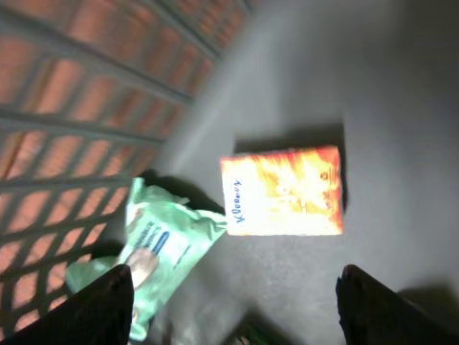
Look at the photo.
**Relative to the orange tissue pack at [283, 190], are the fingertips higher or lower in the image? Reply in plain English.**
The fingertips are lower in the image.

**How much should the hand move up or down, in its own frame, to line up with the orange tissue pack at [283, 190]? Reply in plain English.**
In gripper coordinates, the vertical correction needed to align with the orange tissue pack at [283, 190] is 2.1 cm down.

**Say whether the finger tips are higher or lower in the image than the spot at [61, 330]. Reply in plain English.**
The finger tips are higher in the image.

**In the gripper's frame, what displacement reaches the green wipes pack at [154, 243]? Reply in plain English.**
The fingertips will meet the green wipes pack at [154, 243] after a gripper-frame move of 5.3 cm left, 6.5 cm down and 9.9 cm forward.

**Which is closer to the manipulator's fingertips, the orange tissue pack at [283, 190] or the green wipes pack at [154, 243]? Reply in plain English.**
From the fingertips, the nearer of the orange tissue pack at [283, 190] and the green wipes pack at [154, 243] is the orange tissue pack.

